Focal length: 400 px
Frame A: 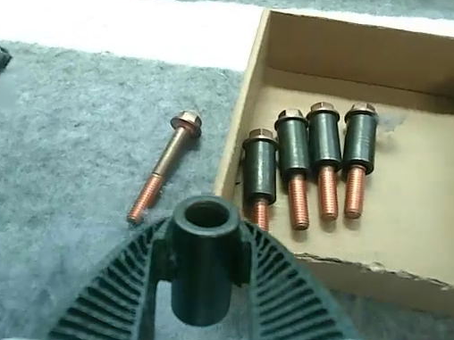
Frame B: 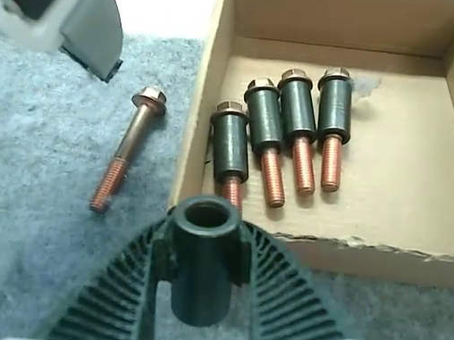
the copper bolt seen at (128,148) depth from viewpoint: 0.214 m
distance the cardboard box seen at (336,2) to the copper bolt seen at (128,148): 0.147 m
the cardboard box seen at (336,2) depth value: 0.234 m
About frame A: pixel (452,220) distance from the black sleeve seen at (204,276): 0.172 m
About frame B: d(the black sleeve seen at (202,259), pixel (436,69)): 0.219 m
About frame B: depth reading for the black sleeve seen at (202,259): 0.112 m
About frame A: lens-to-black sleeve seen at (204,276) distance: 0.115 m
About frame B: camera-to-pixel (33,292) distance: 0.186 m
